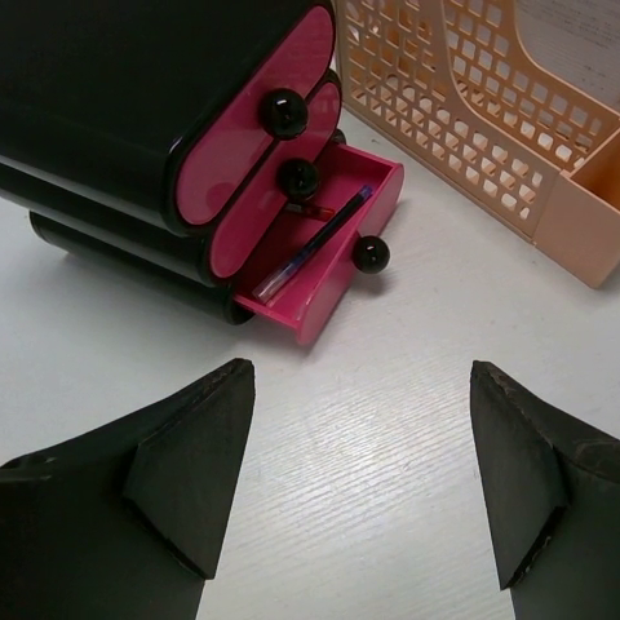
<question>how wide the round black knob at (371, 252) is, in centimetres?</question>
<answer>That'd be about 2.8 cm.</answer>
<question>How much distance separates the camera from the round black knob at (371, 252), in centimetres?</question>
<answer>39.3 cm.</answer>
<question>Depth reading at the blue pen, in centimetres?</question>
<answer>I'd estimate 40.4 cm.</answer>
